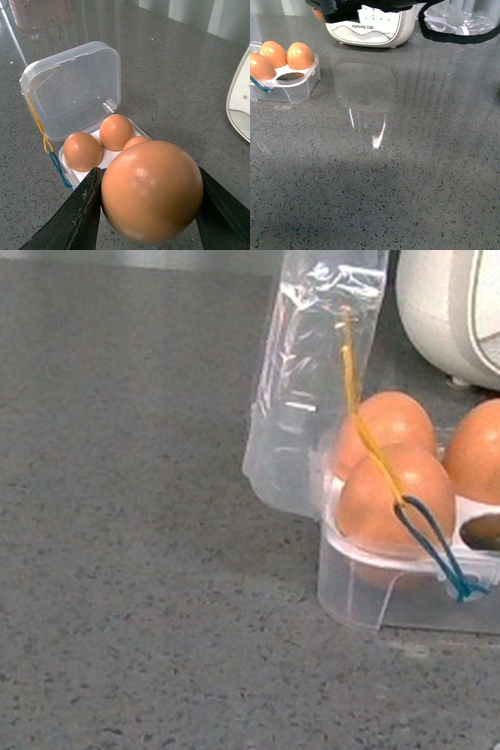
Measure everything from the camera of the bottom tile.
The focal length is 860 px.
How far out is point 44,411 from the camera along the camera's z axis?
470mm

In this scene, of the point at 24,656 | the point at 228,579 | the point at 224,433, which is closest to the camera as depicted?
the point at 24,656

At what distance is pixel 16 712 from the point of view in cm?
26.4

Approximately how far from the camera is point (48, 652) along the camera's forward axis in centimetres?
29.1

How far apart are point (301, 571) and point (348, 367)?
0.106 m

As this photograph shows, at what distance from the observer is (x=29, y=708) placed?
26.6 centimetres

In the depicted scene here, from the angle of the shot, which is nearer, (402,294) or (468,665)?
(468,665)

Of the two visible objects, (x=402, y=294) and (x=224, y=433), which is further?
(x=402, y=294)

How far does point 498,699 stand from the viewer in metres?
0.285

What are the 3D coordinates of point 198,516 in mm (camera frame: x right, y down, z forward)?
(-23, 8, 377)

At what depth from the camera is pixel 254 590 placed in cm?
33.1

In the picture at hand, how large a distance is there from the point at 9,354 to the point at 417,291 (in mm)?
255

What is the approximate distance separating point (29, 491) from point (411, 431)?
17.3 centimetres

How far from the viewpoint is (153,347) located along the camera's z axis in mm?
569

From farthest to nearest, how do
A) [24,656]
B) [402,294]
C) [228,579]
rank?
[402,294]
[228,579]
[24,656]

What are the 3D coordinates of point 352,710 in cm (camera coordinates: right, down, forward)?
(3.3, 6.8, 27.6)

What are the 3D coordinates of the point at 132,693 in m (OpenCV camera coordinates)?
(-0.039, 0.063, 0.276)

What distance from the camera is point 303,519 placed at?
37.9 cm

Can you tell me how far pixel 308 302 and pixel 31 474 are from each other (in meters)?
0.193

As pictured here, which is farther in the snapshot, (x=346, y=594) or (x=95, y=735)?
(x=346, y=594)

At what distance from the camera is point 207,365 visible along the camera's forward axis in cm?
54.9

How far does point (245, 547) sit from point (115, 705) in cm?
10.8

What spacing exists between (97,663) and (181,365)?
0.295 meters
